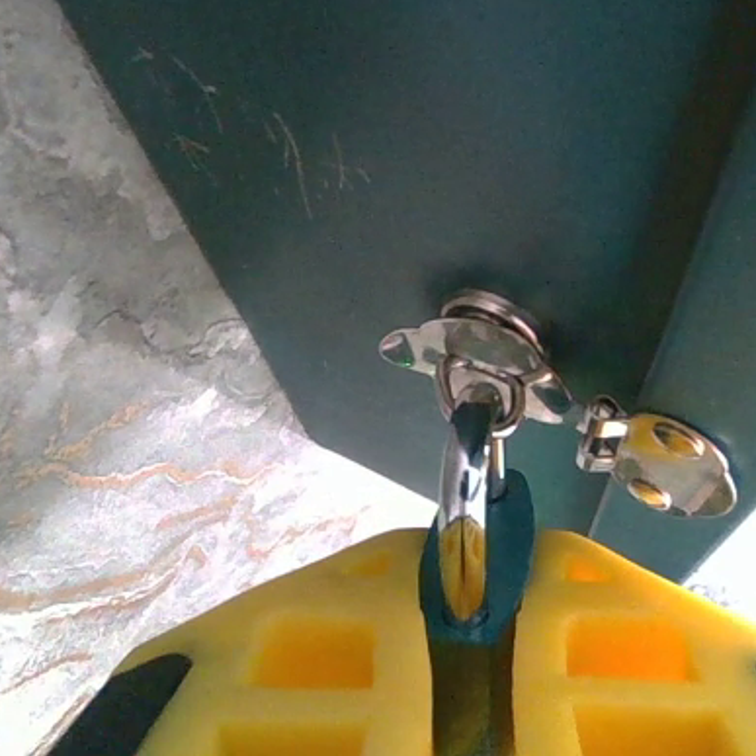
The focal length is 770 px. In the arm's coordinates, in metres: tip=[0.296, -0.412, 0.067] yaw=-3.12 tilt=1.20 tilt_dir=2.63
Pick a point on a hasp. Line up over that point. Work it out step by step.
Hasp: pixel (471, 352)
Where the gripper would land: (148, 425)
Error right in the image ≈ 0.019 m
Error up in the image ≈ 0.018 m
Image right, in the arm's axes = (cos(yaw), sin(yaw)) = (cos(-3.12), sin(-3.12)) = (-1.000, -0.022)
Image up, in the arm's axes = (-sin(yaw), cos(yaw)) = (0.022, -1.000)
Move = error right × image right + error up × image up = 0.019 × (-1.000, -0.022) + 0.018 × (0.022, -1.000) = (-0.019, -0.018) m
New position = tip + move = (0.296, -0.412) + (-0.019, -0.018) = (0.277, -0.430) m
Length of the move = √((-0.019)² + (-0.018)²) = 0.026 m
Lined up to begin with (within 0.02 m)? 0.026 ≥ 0.02, so no
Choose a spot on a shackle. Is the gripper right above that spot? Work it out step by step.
Shackle: pixel (465, 495)
Where the gripper would land: (148, 425)
Error right in the image ≈ 0.003 m
Error up in the image ≈ 0.016 m (measured in the arm's xy plane; from this camera angle, the point appears below the landing spot)
Image right, in the arm's axes = (cos(yaw), sin(yaw)) = (cos(-3.12), sin(-3.12)) = (-1.000, -0.022)
Image up, in the arm's axes = (-sin(yaw), cos(yaw)) = (0.022, -1.000)
Move = error right × image right + error up × image up = 0.003 × (-1.000, -0.022) + 0.016 × (0.022, -1.000) = (-0.003, -0.016) m
New position = tip + move = (0.296, -0.412) + (-0.003, -0.016) = (0.293, -0.428) m
Length of the move = √((-0.003)² + (-0.016)²) = 0.016 m
Lined up (within 0.02 m)? 0.016 < 0.02, so yes
